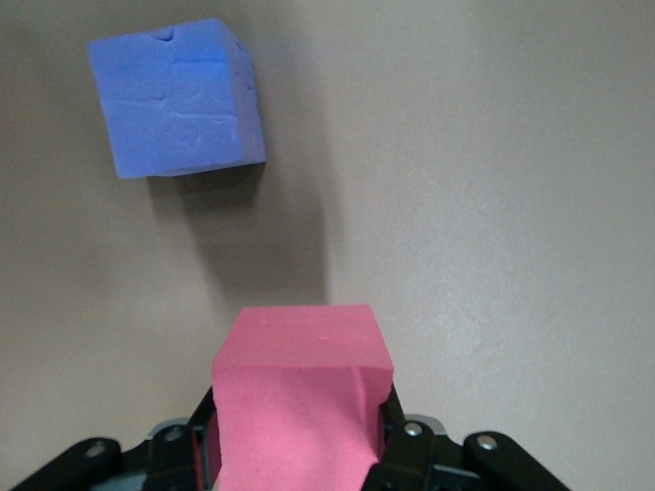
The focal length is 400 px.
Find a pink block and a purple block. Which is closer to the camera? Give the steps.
Pink block: at (303, 373), depth ≈ 12.3 cm
Purple block: at (176, 84), depth ≈ 16.9 cm
Comparison: 12.3 < 16.9
Closer to the camera: pink block
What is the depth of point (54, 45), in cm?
22.2
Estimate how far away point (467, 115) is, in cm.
22.2
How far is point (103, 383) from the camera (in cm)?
26.6
